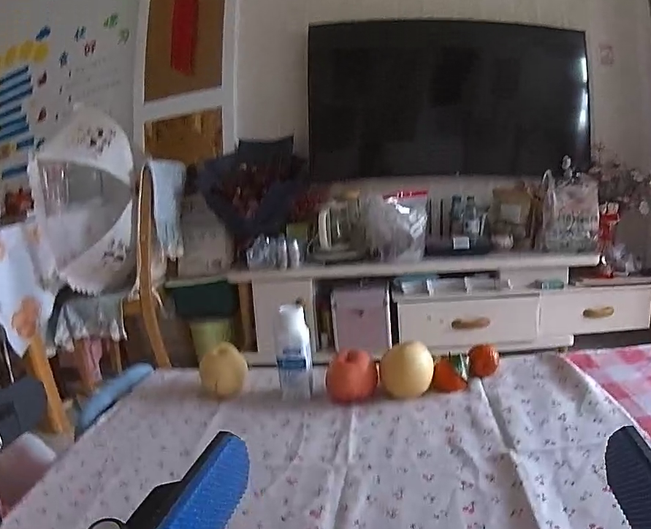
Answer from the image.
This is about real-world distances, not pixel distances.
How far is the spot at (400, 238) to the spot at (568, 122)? 3.1 ft
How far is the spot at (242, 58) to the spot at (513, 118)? 4.0 ft
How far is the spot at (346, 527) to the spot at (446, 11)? 6.5 ft
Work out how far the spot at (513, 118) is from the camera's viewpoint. 5.7 ft
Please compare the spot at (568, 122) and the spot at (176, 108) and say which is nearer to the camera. The spot at (568, 122)
